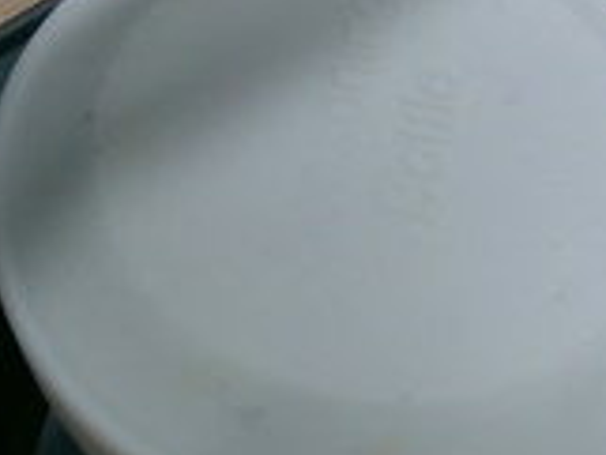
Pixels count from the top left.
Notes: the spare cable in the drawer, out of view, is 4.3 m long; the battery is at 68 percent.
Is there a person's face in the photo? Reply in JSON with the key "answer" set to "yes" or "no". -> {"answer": "no"}
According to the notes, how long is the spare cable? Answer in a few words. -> 4.3 m
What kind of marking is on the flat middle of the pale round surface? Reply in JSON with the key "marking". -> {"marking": "faint raised lettering"}
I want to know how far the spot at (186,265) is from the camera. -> ~71 millimetres.
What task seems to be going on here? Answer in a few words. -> Probably reaching for a round object
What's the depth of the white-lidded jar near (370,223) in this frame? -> ~75 millimetres.
